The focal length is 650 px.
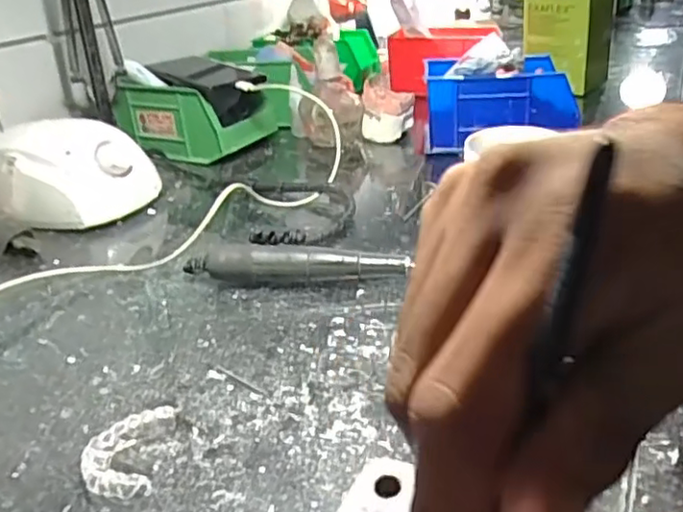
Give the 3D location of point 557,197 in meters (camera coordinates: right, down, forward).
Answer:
(0.043, -0.012, 0.127)

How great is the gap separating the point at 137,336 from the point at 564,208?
1.235ft

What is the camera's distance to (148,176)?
2.100 feet

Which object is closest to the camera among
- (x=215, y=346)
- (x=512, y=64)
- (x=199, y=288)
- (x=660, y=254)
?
(x=660, y=254)

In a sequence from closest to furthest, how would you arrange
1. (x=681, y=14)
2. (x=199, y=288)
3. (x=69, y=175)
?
1. (x=199, y=288)
2. (x=69, y=175)
3. (x=681, y=14)

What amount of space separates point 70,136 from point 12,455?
341 mm

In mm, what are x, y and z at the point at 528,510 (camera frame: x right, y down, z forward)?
(31, 41, 108)

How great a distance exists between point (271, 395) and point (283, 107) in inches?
20.66

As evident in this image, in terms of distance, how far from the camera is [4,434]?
0.377 metres

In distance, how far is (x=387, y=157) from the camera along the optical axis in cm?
76.9

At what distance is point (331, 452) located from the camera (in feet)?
1.107

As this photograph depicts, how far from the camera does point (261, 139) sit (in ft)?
2.587

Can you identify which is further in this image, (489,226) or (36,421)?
(36,421)

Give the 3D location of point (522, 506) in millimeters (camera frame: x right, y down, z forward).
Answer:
(30, 41, 109)

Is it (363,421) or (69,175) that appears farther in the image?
(69,175)

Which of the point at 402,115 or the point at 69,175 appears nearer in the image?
the point at 69,175

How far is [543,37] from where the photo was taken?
2.878 feet

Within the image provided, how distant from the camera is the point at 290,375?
0.397 metres

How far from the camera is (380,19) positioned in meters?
1.426

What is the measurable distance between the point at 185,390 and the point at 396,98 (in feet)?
1.544

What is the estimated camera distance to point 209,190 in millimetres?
669

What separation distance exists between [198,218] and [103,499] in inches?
13.41

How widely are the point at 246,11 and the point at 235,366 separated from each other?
754 mm
